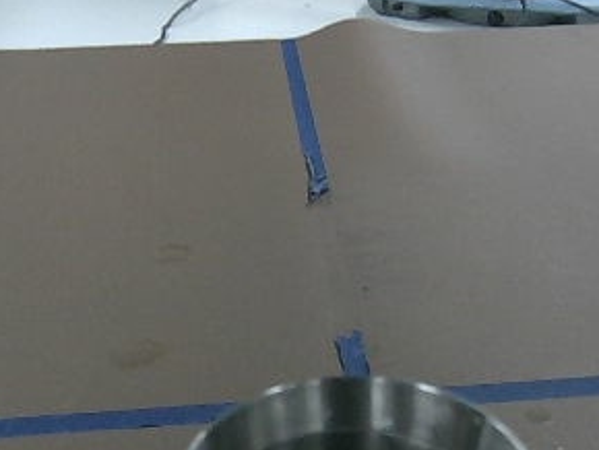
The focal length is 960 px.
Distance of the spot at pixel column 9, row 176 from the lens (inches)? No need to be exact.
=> 19 in
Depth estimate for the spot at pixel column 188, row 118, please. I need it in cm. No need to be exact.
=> 54 cm
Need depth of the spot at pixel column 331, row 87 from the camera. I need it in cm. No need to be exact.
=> 58 cm
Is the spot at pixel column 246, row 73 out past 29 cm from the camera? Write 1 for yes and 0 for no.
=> 1
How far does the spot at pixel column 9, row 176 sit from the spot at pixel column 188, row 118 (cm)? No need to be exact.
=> 11 cm
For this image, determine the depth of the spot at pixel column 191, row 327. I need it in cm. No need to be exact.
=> 36 cm
